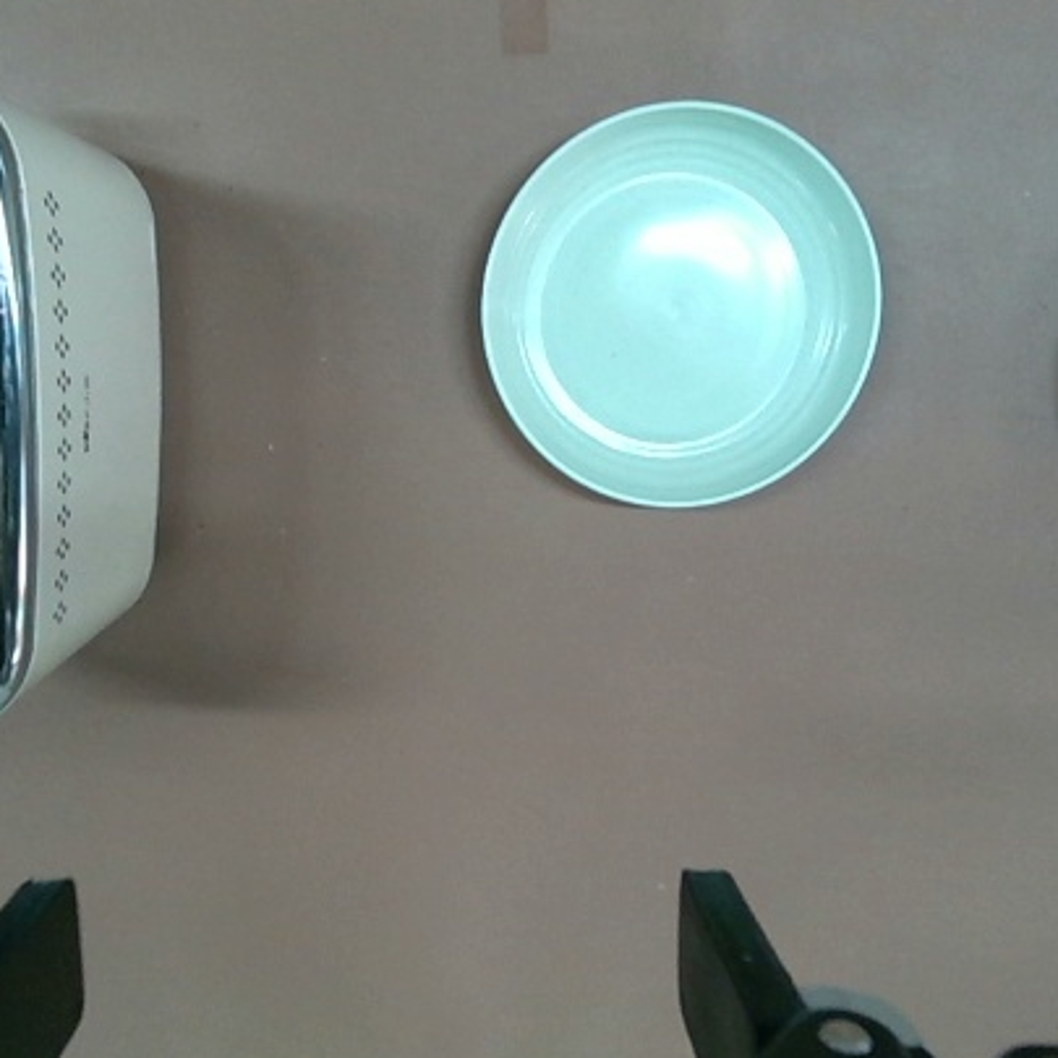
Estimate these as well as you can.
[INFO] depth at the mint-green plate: 51.7 cm
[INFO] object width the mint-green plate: 19.8 cm
